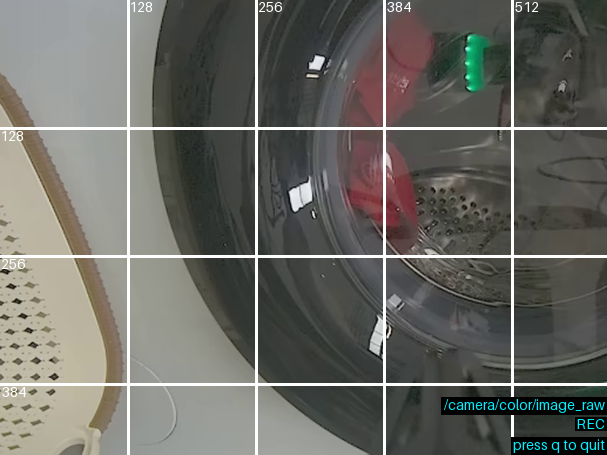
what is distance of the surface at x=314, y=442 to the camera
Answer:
50.3cm
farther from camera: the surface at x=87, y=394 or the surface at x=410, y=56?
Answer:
the surface at x=87, y=394
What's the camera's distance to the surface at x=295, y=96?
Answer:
38.7cm
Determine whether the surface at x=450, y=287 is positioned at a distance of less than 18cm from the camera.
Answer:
nope
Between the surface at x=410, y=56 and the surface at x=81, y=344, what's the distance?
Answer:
31.9cm
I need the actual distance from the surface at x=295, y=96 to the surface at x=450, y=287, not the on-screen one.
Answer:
18.6cm
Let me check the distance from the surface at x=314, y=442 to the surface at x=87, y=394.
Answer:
17.8cm
